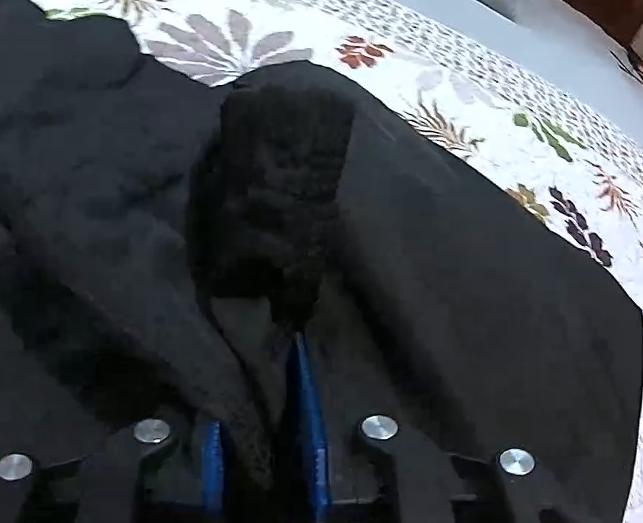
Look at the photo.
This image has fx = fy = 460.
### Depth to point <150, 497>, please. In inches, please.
2.6 in

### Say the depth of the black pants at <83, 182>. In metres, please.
0.159 m

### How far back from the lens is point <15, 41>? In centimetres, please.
19.1 cm

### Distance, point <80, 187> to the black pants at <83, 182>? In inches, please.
0.1 in

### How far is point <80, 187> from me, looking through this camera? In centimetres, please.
15.7 cm

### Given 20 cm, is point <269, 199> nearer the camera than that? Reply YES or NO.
YES

